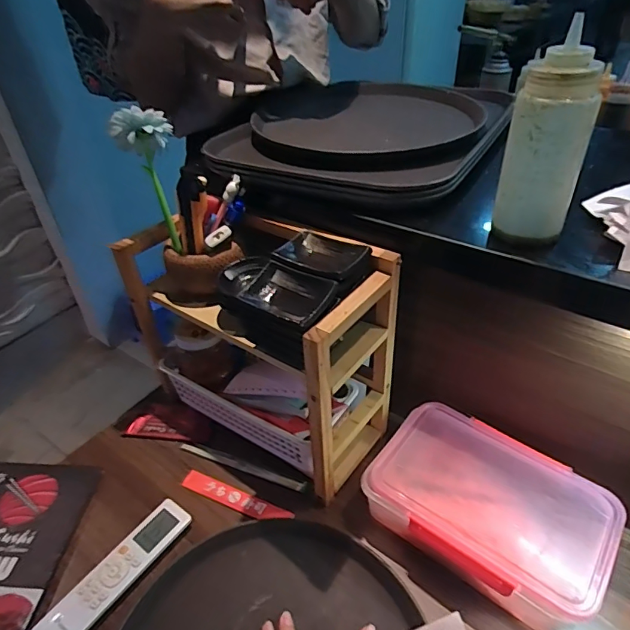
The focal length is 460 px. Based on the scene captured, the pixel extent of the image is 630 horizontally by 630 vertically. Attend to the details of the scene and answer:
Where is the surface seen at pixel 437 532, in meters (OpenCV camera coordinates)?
(0.136, 0.242, 0.509)

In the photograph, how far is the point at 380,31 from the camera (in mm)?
926

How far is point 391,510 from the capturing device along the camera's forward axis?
0.530 meters

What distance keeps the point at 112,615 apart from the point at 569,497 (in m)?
0.541

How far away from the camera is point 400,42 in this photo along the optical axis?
1995 millimetres

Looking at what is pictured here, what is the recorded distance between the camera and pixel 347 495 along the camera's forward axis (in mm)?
628

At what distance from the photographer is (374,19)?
0.869 m

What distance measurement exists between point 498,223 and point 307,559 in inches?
17.44

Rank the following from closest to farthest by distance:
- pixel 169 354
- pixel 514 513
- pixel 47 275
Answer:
pixel 514 513
pixel 169 354
pixel 47 275

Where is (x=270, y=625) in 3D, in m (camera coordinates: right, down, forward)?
(-0.049, 0.341, 0.502)

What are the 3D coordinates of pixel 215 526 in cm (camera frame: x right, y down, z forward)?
(-13.0, 27.7, 59.9)

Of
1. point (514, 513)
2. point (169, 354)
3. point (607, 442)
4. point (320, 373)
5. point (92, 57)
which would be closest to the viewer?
point (320, 373)

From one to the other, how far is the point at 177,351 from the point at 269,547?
0.997 ft

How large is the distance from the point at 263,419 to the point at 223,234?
254 mm

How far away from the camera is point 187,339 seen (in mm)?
678

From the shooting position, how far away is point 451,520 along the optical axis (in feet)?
1.704

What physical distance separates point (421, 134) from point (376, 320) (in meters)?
0.404

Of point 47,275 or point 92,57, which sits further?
point 47,275

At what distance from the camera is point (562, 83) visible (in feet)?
1.209

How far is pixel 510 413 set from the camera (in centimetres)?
65.1

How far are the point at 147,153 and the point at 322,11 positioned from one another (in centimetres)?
49.3

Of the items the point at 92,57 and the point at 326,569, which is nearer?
the point at 326,569

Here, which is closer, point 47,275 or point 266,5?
point 266,5
